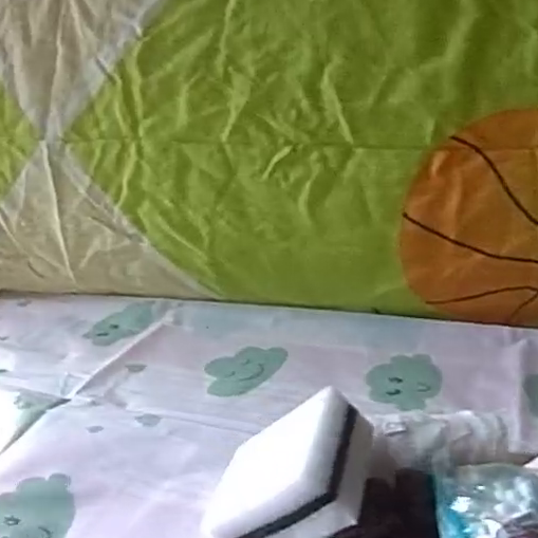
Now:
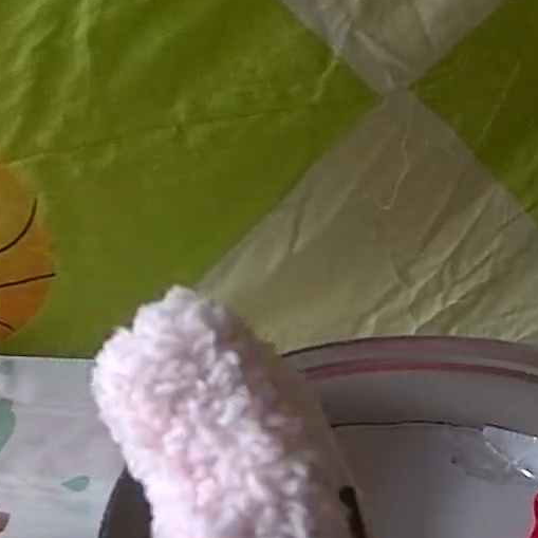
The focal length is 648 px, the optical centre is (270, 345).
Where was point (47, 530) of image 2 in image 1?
out of view
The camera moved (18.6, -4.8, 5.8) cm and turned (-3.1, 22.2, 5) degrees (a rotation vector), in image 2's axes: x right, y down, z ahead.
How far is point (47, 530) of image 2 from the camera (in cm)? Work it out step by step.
Same point in image 1: out of view, so can't triangulate
Depth by eye ≈ 26.6 cm
